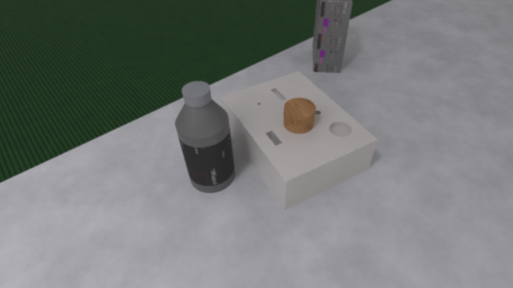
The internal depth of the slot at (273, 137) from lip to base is 0.6 inches.
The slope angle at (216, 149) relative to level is 90°.
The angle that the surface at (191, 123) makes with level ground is 58°.
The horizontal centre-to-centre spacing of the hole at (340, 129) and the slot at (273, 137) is 3.5 inches.
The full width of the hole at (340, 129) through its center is 1.2 inches.
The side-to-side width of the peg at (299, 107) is 1.6 inches.
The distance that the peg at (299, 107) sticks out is 1.1 inches.
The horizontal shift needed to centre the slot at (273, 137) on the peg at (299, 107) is 1.7 inches.
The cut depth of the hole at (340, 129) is 0.3 inches.
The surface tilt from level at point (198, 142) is 90°.
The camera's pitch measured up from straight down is 45°.
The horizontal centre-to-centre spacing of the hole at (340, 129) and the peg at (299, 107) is 2.2 inches.
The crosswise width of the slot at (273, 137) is 0.4 inches.
